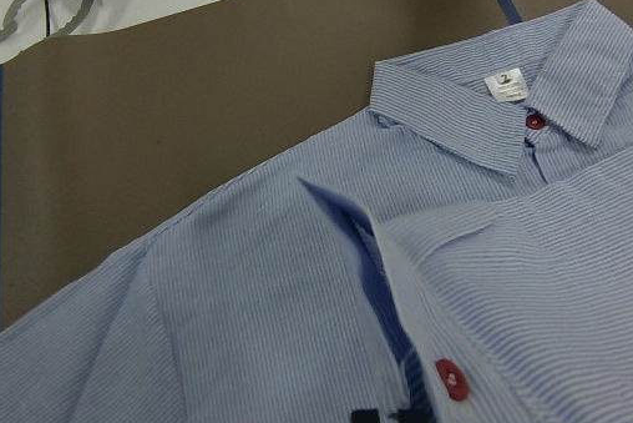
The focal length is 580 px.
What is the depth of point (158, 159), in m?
0.41
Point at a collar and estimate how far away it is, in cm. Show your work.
Pixel: (578, 48)
Opposite edges: (411, 129), (631, 63)
Size in pixels = √((631 - 411)² + (129 - 63)²) = 230 px
Real size ≈ 15.7 cm
Distance from the camera = focal length × real size / size in pixels = 580 × 15.7 / 230 = 39.6 cm
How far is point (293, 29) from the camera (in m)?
0.45
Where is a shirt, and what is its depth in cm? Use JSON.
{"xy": [232, 321], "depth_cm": 34.3}
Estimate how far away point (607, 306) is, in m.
0.32
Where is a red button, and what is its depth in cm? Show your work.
Pixel: (454, 378)
Opposite edges: (444, 360), (463, 399)
Size in pixels = √((463 - 444)² + (399 - 360)²) = 43 px
Real size ≈ 1.5 cm
Distance from the camera = focal length × real size / size in pixels = 580 × 1.5 / 43 = 20.2 cm
